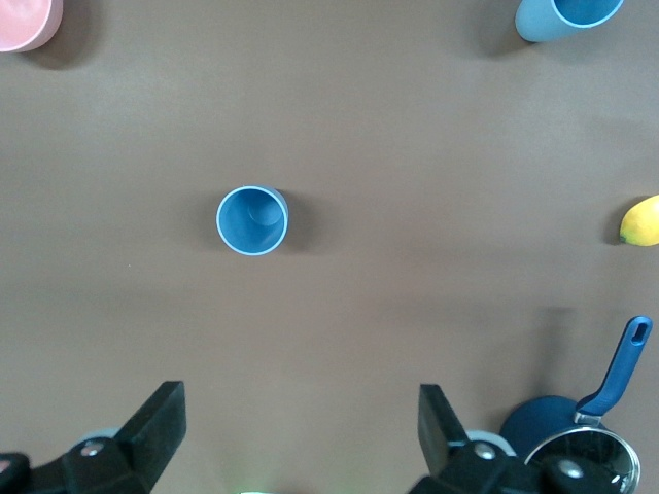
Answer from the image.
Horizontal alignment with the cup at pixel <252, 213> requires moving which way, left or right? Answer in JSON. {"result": "left"}
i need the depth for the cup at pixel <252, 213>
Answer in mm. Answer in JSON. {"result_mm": 543}
